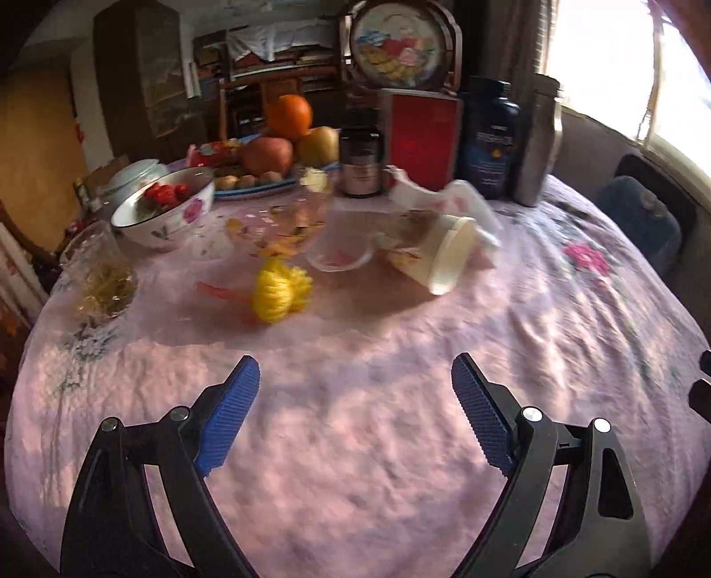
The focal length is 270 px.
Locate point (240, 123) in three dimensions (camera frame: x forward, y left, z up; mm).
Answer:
(3375, 1753, 2438)

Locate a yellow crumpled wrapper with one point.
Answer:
(280, 291)

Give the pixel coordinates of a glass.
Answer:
[102,276]

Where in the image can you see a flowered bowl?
[167,209]

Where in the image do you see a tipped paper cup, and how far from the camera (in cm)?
(438, 256), 19.1 cm

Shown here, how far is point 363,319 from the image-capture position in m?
0.21

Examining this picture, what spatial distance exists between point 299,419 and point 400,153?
315 mm

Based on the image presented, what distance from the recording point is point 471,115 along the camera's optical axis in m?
0.28

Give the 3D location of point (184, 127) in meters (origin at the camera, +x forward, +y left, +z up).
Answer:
(1.737, 1.487, 1.354)

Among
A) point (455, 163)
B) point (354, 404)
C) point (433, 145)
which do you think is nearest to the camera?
point (354, 404)

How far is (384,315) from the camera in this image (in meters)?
0.21

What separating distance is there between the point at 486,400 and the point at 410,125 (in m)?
0.32

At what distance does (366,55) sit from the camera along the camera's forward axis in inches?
14.41

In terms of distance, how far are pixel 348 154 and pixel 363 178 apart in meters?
0.04

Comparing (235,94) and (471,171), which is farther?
(235,94)

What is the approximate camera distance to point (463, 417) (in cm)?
15.2

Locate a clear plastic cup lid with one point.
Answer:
(340, 258)

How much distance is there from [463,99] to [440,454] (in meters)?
0.39

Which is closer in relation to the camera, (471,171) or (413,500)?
(413,500)

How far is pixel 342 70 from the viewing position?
378mm

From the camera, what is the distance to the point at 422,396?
164mm

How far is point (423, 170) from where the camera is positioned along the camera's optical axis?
0.34 m

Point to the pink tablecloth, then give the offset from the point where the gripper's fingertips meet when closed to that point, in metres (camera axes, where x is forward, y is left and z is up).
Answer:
[356,445], offset (0.011, 0.000, -0.060)
